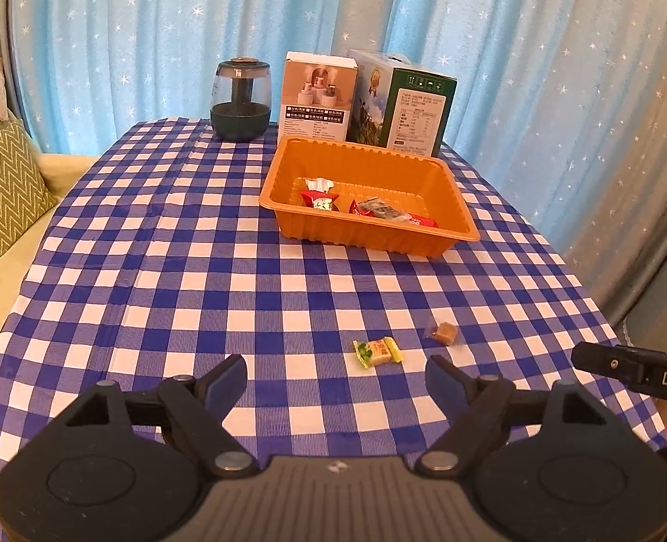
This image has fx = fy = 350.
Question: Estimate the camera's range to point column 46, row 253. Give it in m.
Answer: roughly 0.349m

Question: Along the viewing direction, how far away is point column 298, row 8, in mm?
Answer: roughly 749mm

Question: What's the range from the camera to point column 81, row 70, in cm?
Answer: roughly 82.3cm

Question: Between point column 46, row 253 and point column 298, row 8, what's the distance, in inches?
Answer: roughly 33.1in

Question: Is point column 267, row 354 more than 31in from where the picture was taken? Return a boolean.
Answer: false

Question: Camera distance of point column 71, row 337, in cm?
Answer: roughly 28.2cm

